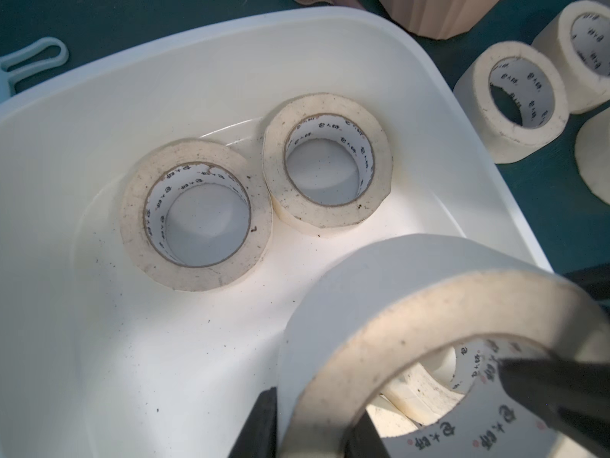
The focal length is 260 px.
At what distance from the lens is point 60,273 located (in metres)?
0.197

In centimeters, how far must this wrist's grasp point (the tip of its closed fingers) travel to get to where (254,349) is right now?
14.4

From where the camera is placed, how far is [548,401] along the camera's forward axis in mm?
73

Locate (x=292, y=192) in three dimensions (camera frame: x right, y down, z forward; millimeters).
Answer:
(-10, -27, 212)

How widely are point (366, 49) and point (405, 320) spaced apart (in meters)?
0.209

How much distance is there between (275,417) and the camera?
0.076m

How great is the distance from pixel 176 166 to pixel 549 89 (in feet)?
1.270

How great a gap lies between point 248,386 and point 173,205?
0.530 ft

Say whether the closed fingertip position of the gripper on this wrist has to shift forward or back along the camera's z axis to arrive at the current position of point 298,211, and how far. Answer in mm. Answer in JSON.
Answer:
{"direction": "forward", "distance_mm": 117}

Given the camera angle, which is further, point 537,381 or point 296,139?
point 296,139

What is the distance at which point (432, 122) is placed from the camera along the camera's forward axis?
7.90 inches

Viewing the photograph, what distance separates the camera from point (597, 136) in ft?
0.935

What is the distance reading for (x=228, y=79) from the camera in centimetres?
19.9

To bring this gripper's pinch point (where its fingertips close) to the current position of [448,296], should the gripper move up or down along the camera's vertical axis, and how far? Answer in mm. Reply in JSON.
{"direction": "up", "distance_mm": 39}

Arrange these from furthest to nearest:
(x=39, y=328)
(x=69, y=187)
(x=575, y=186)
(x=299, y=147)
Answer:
(x=575, y=186)
(x=299, y=147)
(x=69, y=187)
(x=39, y=328)

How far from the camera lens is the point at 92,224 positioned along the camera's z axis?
0.221 meters

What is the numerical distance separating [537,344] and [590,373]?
0.016 meters

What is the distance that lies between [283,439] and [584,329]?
8.6 cm

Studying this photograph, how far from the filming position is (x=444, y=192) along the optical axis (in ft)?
0.711

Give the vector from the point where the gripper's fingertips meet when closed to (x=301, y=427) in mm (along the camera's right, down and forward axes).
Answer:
(-5, -7, -30)

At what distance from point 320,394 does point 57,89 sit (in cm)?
20.8

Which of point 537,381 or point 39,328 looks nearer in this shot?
point 537,381

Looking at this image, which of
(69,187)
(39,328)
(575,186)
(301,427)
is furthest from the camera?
(575,186)

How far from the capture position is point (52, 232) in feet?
0.618

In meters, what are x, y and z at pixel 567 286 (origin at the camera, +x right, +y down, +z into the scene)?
(0.067, 0.014, 0.062)

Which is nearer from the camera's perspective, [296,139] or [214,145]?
[214,145]

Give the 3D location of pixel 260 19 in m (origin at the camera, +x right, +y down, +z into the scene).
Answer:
(-0.029, -0.131, 0.178)
